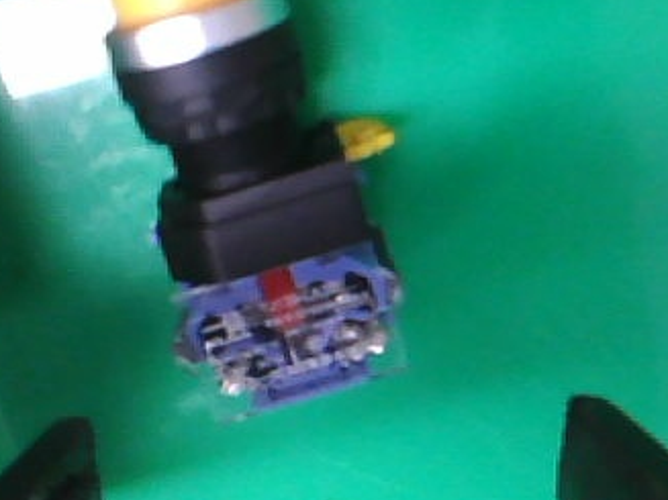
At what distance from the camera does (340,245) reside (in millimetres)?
155

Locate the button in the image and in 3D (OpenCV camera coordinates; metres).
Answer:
[231,168], at (-0.015, -0.012, 0.149)

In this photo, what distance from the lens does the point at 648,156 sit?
0.18 m

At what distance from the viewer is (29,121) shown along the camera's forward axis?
0.17 meters

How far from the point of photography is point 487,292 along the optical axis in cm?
18.5

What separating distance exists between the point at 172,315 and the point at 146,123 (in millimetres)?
44

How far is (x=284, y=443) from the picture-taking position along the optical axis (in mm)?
195

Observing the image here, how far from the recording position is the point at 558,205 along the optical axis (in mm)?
181

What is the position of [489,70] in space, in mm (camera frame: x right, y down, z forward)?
(27, -31, 172)

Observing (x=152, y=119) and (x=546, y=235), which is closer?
(x=152, y=119)

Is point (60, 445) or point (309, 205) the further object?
point (309, 205)

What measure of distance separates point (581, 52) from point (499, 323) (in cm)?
5.1

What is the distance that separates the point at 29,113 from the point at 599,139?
98mm

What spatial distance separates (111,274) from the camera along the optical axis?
17.6cm

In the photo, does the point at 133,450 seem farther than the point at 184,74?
Yes

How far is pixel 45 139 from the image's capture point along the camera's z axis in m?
0.17

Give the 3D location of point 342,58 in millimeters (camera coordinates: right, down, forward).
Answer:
(1, -32, 168)
